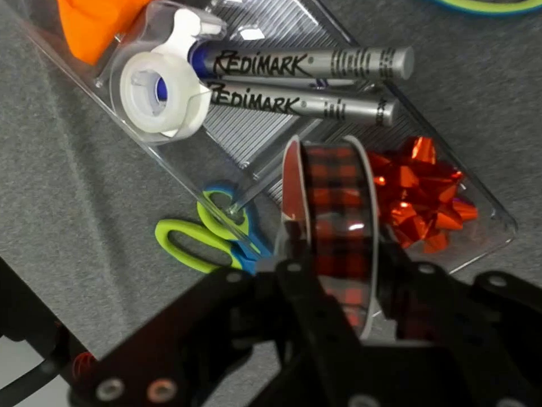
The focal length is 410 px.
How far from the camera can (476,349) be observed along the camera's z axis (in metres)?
0.09

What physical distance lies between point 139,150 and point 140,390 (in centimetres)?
27.0

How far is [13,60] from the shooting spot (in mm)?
316

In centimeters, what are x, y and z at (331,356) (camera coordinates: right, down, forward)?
(1.2, 3.0, 8.1)

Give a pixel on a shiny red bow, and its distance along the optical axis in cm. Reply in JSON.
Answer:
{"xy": [425, 198], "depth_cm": 21.2}

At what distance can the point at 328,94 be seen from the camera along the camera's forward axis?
0.697 feet

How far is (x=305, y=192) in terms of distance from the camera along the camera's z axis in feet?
0.54

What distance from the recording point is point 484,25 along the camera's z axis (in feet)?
0.77

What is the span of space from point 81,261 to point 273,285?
13.00 inches

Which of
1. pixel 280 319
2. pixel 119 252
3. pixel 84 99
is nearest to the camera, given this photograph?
pixel 280 319

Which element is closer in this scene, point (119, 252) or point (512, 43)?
point (512, 43)

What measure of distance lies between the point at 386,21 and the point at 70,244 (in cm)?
32.9

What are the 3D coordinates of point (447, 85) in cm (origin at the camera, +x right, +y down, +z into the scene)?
(10.6, -7.1, 25.1)

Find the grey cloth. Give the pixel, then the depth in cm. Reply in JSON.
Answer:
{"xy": [44, 186], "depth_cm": 36.5}

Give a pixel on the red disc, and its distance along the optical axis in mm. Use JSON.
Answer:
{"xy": [337, 181], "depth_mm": 167}

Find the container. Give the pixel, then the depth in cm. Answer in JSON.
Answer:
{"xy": [239, 139], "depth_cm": 29.5}

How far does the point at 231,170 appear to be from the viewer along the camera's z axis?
12.09 inches

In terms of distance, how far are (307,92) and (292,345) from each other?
147 millimetres

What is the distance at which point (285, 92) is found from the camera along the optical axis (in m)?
0.22

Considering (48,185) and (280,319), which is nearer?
(280,319)

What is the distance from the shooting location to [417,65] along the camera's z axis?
25.0 cm
